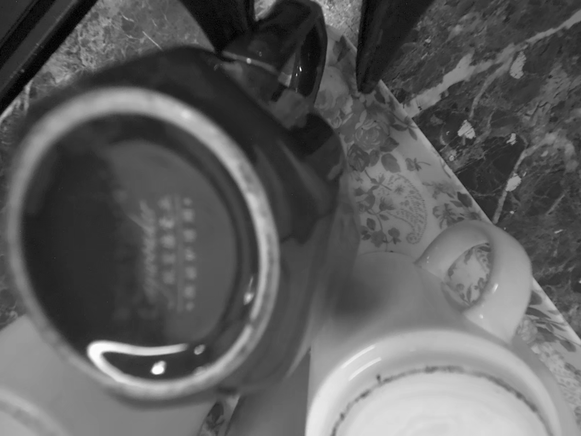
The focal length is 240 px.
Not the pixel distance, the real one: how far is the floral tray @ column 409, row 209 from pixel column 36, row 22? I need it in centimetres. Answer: 25
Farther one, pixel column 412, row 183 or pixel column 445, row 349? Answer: pixel column 412, row 183
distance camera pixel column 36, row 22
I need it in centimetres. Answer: 16
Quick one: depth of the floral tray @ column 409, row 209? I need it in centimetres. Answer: 14
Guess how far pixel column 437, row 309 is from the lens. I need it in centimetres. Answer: 8
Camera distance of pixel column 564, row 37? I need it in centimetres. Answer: 12
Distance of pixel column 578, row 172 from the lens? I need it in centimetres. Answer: 12
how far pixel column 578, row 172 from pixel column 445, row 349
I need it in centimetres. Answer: 14
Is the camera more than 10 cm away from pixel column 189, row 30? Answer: Yes.
